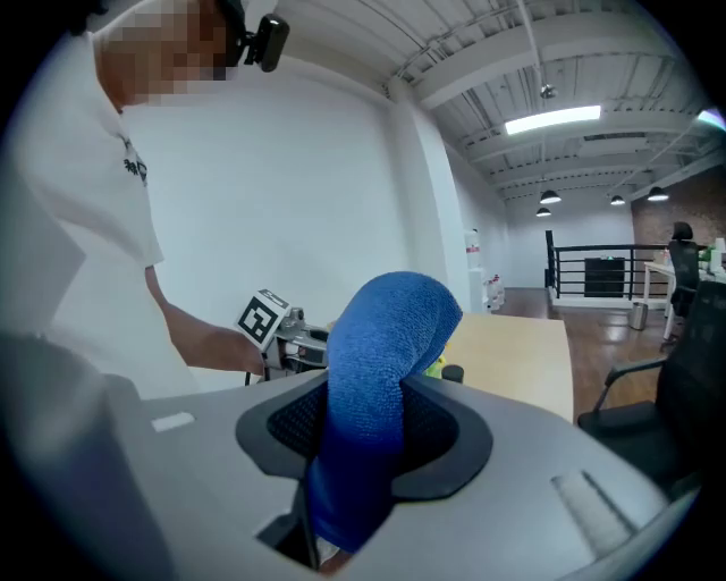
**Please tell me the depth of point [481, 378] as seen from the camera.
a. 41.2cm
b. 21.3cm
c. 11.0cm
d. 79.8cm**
a.

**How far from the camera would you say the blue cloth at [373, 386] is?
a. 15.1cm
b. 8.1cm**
b.

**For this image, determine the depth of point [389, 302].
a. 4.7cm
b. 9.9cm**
b.

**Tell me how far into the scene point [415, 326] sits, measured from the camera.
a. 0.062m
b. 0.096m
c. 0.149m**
b.

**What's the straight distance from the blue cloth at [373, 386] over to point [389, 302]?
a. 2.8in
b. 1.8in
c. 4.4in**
b.

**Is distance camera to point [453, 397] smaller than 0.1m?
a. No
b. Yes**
b.

